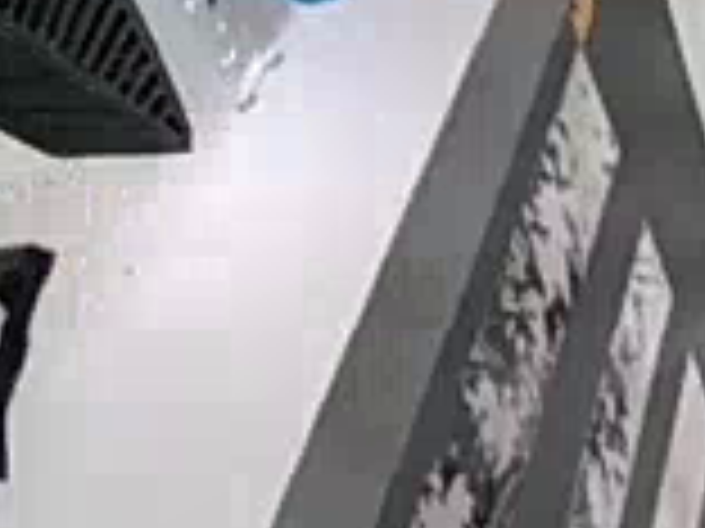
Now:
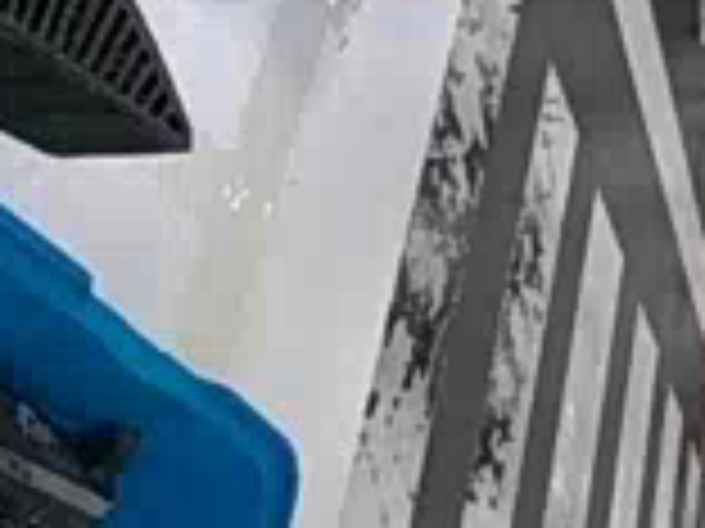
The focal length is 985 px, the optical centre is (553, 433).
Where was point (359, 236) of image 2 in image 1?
[257, 352]
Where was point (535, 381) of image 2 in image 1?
out of view
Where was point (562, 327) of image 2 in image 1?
[646, 494]
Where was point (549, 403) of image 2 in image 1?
out of view
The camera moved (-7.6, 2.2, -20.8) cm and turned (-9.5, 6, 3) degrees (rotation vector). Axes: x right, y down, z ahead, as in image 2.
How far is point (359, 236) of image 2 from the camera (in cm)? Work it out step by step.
Match in image 1: (257, 352)
Lens distortion: small
Corrected for the turn = (257, 352) rotated by (9.5, -6, -3) degrees = (122, 197)
Parallax in x = 122 - 359 = -237 px
Pixels from centre = 122 - 553 = -431 px
Depth = (focal length × move right - pixels from centre × move ahead) / parallax = (985 × (-7.6) - (-431) × (-20.8)) / (-237) = (-7486 - 8964.8) / (-237) = -16450.8 / (-237) = 69.4 cm
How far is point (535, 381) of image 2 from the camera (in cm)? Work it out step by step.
Match in image 1: out of view, so can't triangulate
Depth ≈ 340.3 cm
